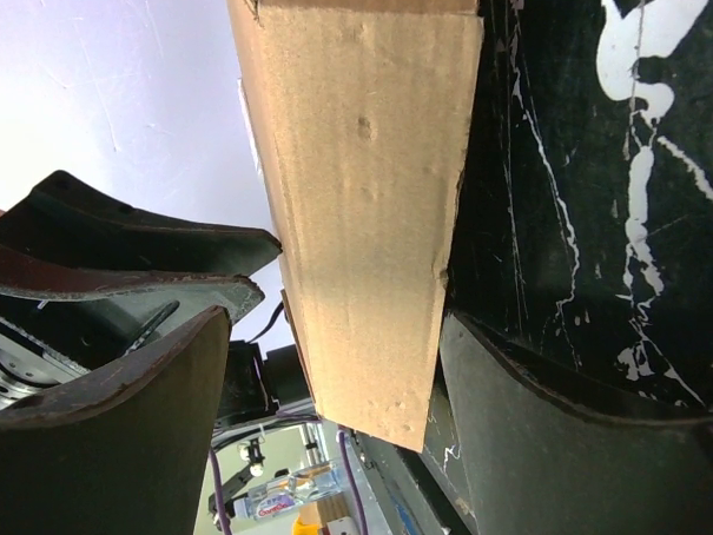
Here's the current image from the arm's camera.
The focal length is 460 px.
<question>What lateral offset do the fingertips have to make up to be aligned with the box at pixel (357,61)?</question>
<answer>right by 0.5 cm</answer>
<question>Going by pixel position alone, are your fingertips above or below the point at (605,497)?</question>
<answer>above</answer>
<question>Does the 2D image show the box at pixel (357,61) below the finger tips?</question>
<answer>no</answer>
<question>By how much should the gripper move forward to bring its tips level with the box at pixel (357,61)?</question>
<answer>~1.2 cm</answer>
